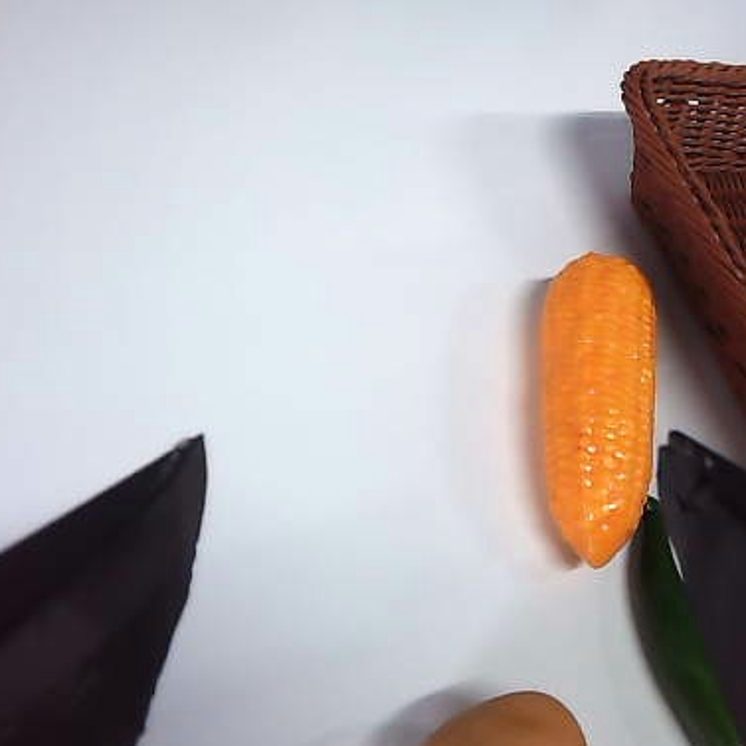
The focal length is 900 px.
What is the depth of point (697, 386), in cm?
42.6
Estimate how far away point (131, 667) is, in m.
0.105
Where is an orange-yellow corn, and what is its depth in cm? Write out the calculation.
Position in the image: (598, 311)
Edge pixels: (545, 410), (652, 410)
Apparent span = 652 - 545 = 107 px
Actual span: about 4.1 cm
Distance = focal length * actual span / apparent span = 900 * 4.1 / 107 = 34.5 cm
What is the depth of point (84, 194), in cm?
37.1
